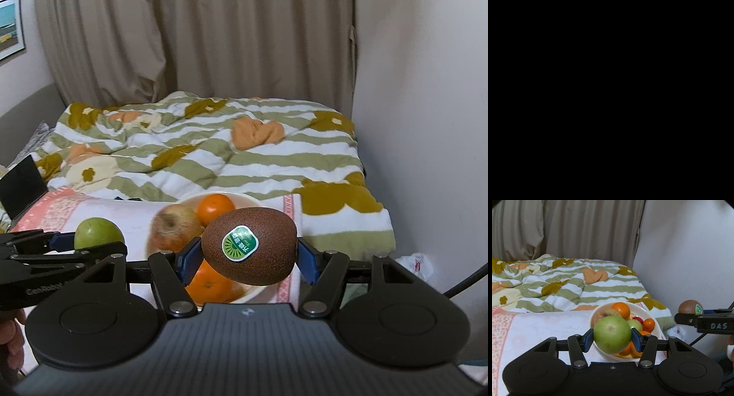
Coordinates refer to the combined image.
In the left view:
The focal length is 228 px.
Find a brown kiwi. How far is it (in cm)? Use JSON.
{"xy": [249, 245], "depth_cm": 11.3}
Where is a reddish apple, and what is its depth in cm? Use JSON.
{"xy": [175, 225], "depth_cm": 28.2}
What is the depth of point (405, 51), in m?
0.52
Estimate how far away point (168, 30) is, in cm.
105.6
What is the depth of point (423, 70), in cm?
45.9
